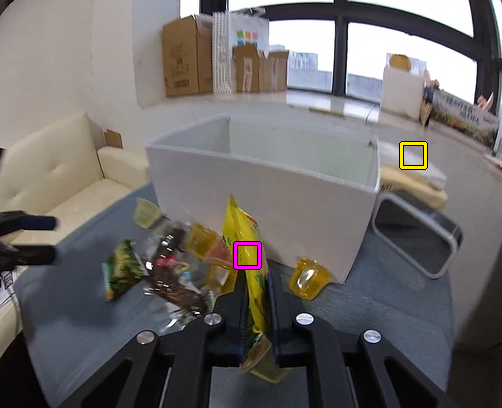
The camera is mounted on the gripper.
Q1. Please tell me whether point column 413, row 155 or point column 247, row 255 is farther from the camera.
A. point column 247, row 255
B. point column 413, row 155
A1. B. point column 413, row 155

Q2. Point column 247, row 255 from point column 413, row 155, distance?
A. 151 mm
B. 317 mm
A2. B. 317 mm

